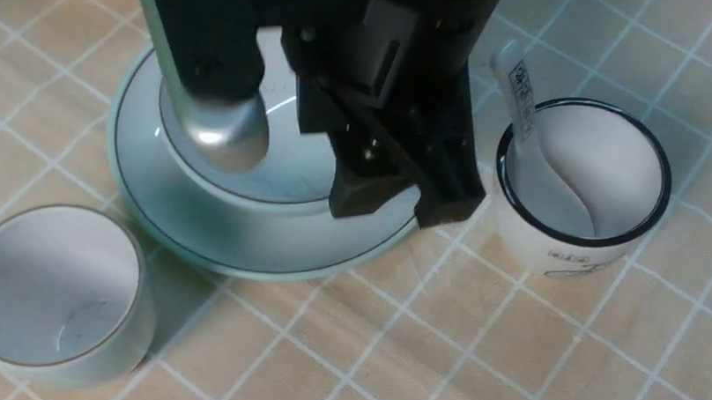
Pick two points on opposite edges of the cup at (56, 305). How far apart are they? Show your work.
Actual span ≈ 7.5 cm
Edge pixels: (56, 204), (56, 385)
Span in pixels = 385 − 204 = 181 px
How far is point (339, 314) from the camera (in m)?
0.397
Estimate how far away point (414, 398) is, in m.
0.382
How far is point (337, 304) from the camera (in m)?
0.400
